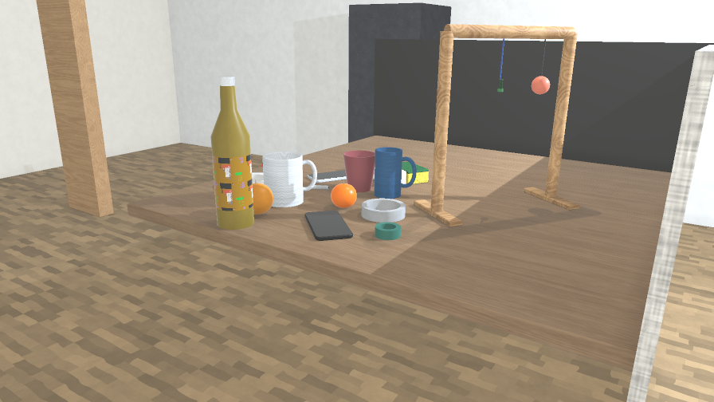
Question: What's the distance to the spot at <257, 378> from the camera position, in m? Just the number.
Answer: 1.64

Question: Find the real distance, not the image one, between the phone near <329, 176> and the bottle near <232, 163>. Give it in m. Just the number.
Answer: 0.45

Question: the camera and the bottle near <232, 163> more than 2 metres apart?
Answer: No.

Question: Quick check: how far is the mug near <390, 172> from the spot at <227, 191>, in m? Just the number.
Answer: 0.41

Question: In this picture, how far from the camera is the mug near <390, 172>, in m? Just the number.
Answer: 1.26

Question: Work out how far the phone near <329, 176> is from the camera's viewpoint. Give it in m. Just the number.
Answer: 1.44

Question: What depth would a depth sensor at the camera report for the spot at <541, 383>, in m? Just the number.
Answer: 1.64

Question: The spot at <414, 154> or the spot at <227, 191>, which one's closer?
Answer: spot at <227, 191>

